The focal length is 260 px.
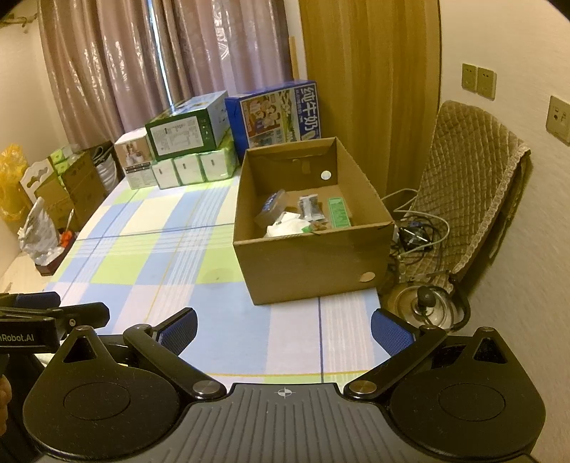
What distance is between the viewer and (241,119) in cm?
66.6

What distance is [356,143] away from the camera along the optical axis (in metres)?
0.915

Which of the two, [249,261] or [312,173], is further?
[312,173]

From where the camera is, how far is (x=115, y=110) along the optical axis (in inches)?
56.10

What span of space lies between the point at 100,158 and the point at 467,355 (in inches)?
77.13

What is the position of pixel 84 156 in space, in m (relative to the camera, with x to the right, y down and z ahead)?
(-1.239, -0.561, 1.245)

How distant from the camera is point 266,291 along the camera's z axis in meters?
0.396

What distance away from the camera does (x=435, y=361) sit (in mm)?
73

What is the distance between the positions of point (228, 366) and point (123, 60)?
1.923 metres

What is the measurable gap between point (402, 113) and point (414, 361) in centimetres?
101.0

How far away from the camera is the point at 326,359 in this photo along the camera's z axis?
0.335 m

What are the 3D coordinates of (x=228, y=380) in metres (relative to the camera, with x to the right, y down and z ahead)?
(-0.076, 0.182, 0.328)

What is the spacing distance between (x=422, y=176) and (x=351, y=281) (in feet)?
2.821

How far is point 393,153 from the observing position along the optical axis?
94.2 centimetres

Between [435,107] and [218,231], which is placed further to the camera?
[435,107]

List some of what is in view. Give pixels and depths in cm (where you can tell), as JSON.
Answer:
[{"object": "steel pot lid", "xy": [426, 308], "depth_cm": 51.1}, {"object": "dark flat packet", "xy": [310, 208], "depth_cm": 55.6}, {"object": "white crumpled wrapper", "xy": [290, 228]}, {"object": "green rectangular carton", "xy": [338, 213], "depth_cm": 47.6}]

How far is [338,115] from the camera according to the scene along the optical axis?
33.26 inches

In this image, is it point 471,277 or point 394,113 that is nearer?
point 471,277
